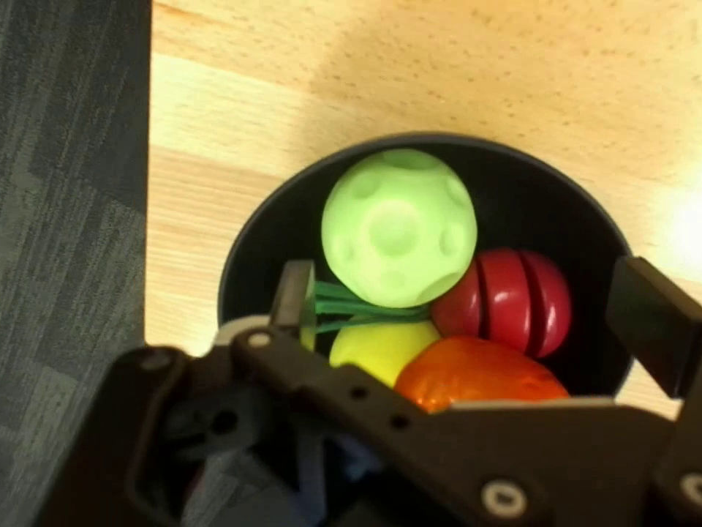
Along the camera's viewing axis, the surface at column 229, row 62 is 22.8 cm out.
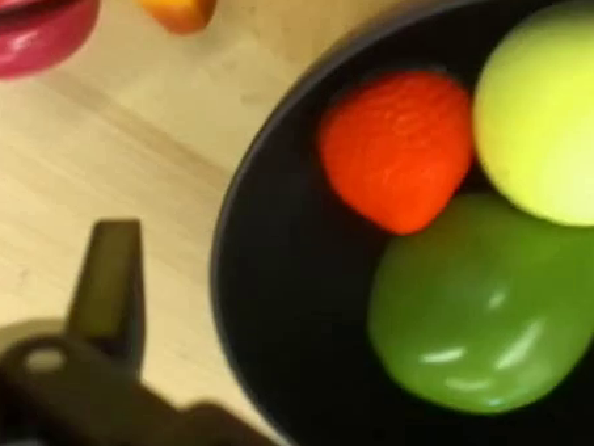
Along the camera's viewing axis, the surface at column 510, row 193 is 26.4 cm out.
